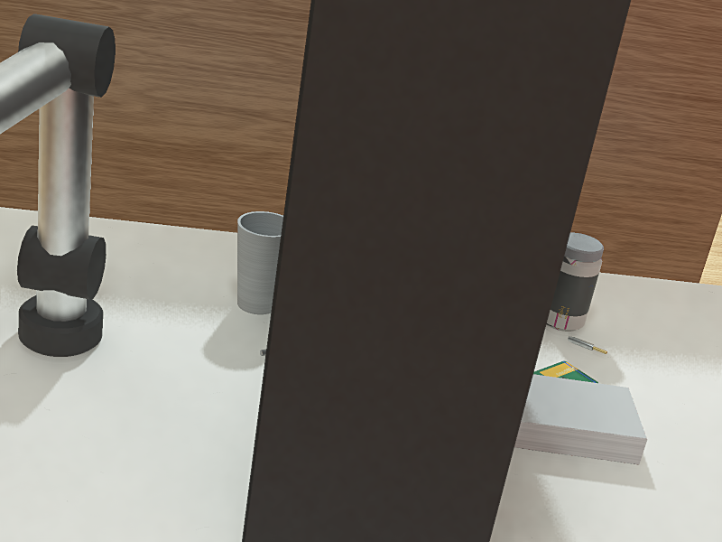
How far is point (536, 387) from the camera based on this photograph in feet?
3.839

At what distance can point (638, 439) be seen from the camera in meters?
1.113

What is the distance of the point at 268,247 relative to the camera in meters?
1.237

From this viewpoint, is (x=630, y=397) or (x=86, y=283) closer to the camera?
(x=86, y=283)

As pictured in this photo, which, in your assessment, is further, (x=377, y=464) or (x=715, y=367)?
(x=715, y=367)

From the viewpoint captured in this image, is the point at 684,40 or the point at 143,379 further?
the point at 684,40

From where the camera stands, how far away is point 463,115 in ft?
2.335

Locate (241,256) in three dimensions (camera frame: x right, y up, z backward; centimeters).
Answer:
(-13.9, 1.7, -125.7)

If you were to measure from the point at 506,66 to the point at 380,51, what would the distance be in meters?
0.082

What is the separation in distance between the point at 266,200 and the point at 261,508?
0.919 m

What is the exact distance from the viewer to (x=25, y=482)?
96.2 centimetres

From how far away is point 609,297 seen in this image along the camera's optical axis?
1.469 m

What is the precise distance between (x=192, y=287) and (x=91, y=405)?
275 mm

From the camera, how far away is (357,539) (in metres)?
0.876

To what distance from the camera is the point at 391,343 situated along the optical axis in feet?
2.601

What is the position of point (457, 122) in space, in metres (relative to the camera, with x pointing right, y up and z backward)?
(0.063, 0.098, -0.714)

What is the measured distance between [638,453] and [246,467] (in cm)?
40.6
